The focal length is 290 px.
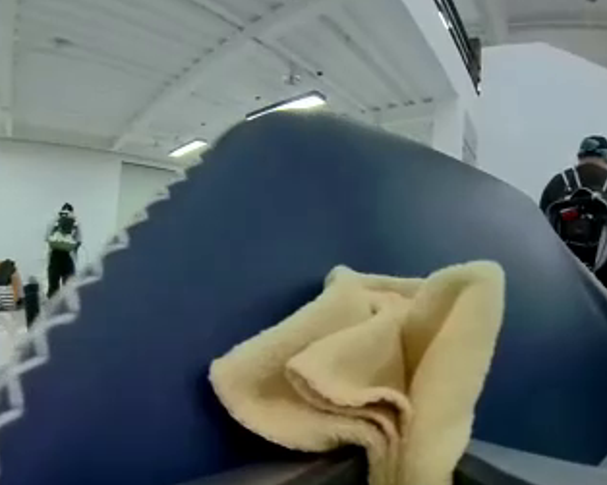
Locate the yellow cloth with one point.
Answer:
(372, 368)

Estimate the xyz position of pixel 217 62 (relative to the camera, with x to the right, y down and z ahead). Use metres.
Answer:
(-0.856, -1.650, 2.671)

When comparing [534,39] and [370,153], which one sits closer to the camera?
[370,153]

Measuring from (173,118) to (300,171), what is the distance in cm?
498.4

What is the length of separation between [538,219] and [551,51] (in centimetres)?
447.8

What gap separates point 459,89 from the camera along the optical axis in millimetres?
2518

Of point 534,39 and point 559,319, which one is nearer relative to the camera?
point 559,319

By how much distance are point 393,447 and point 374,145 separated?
5.68 inches

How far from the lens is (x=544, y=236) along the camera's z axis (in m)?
0.204

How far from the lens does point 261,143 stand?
0.437 feet

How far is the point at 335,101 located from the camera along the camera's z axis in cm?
366.3

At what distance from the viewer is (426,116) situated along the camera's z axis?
127.01 inches

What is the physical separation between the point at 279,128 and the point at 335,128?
0.030 metres

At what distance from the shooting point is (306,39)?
8.326ft

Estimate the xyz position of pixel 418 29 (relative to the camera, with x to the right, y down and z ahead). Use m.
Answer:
(0.701, -1.567, 1.823)

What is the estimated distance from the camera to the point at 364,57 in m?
2.661

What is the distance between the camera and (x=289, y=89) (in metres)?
3.499
